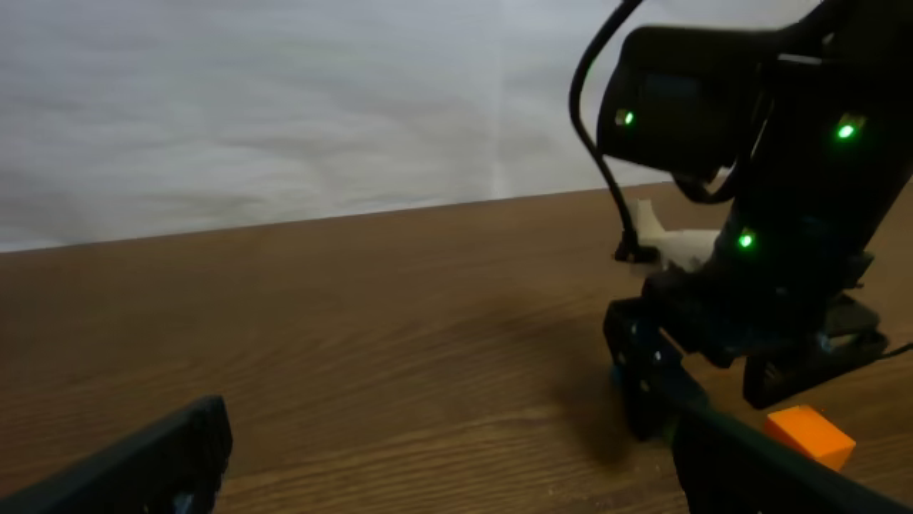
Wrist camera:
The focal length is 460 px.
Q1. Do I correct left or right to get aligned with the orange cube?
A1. right

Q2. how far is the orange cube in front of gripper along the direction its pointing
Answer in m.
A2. 0.075 m

